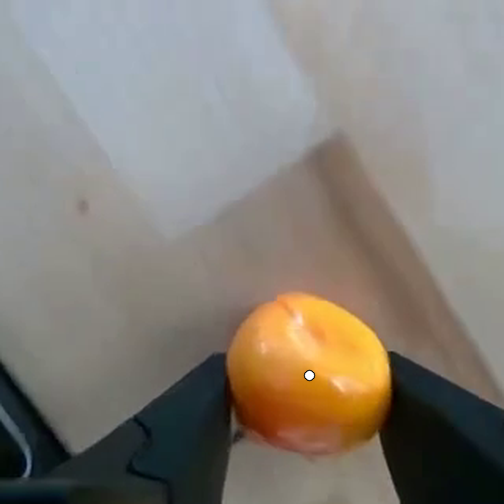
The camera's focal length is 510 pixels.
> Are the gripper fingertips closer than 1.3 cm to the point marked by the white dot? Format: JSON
{"estimate": false}
